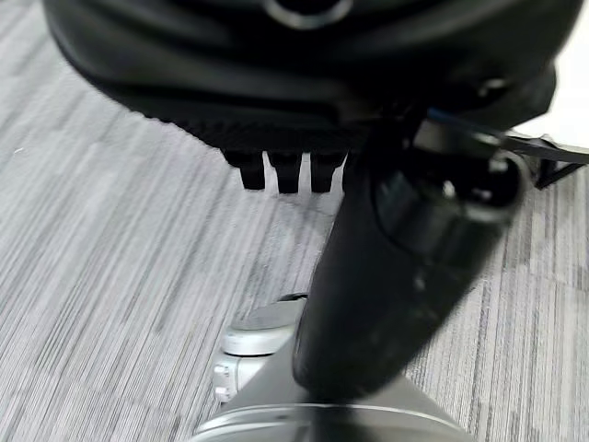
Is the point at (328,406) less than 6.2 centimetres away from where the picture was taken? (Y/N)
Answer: N.
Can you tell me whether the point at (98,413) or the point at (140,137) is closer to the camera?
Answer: It's the point at (98,413).
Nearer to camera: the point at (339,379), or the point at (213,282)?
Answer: Going with the point at (339,379).
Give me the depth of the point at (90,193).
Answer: Estimated at 64.7 centimetres.
